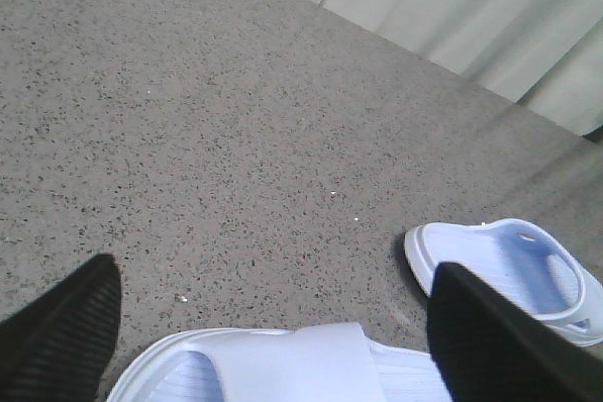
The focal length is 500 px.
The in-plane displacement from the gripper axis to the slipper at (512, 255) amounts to 0.218m to the right and 0.178m down.
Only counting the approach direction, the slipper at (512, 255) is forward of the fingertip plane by 0.298m.
